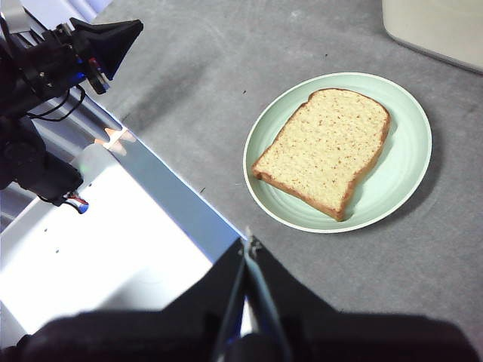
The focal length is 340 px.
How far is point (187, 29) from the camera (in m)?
0.60
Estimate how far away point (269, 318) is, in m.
0.09
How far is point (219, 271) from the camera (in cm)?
9.9
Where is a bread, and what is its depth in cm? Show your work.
Pixel: (329, 143)
Edge pixels: (286, 122), (370, 170)
Span in the image = √((370 − 286)² + (170 − 122)²) = 97 px
Physical span ≈ 11.1 cm
Distance from the camera = focal length × physical span / span in the image = 340 × 11.1 / 97 = 38.9 cm
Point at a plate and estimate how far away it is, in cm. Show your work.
Pixel: (386, 188)
Edge pixels: (244, 152), (430, 152)
Span in the image = 430 − 244 = 186 px
Physical span ≈ 19.7 cm
Distance from the camera = focal length × physical span / span in the image = 340 × 19.7 / 186 = 36.0 cm
